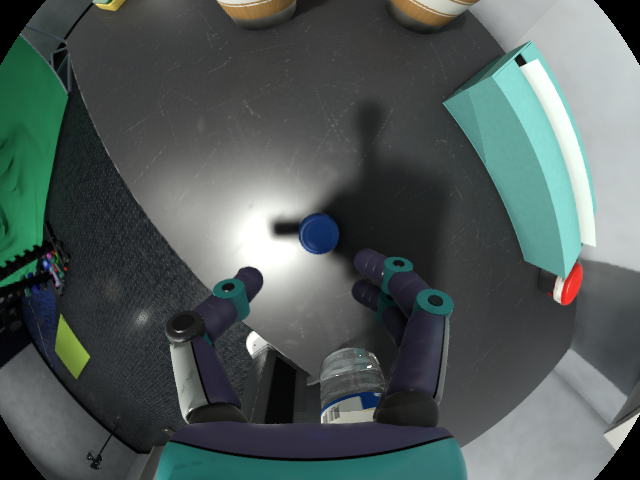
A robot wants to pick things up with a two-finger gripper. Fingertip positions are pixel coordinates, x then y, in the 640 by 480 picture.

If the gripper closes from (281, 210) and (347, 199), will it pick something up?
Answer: No

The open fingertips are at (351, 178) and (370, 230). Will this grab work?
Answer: No

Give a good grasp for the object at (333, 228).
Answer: [[285, 237], [351, 227]]

